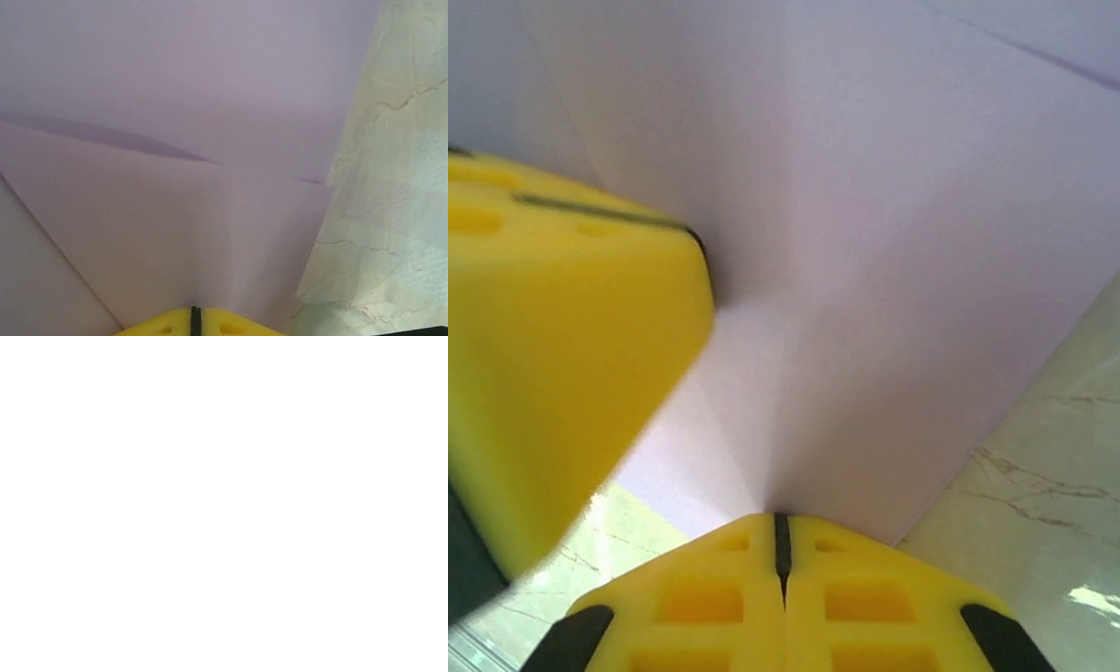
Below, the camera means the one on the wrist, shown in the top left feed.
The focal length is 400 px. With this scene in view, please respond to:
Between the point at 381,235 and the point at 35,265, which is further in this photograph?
the point at 381,235

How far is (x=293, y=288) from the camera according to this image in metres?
0.126

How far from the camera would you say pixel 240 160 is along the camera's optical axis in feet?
0.309

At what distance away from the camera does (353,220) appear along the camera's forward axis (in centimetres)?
14.7

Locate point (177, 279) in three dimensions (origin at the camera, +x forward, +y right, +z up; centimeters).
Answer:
(8.7, -1.0, -2.5)

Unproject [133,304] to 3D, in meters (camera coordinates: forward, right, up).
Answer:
(0.079, -0.019, -0.028)

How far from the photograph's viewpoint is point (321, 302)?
144mm

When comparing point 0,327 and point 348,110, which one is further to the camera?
point 348,110

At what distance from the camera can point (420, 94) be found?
0.166 metres

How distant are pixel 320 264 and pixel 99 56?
0.339ft

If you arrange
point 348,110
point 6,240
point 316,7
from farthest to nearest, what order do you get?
point 348,110 → point 316,7 → point 6,240

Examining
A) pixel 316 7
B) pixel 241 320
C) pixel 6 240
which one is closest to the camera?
pixel 6 240

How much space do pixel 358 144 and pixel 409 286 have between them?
4.74 inches

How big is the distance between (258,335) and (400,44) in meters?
0.113

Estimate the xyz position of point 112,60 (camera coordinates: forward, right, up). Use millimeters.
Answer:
(65, -18, 18)

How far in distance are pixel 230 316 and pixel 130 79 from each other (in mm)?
52

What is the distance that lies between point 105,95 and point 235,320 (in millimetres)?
51

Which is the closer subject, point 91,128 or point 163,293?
point 91,128

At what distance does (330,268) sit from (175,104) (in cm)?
9.5

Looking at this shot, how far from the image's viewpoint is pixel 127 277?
0.251ft

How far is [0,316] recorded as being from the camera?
0.196 feet

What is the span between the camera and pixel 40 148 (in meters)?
0.059

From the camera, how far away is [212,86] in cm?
8.2
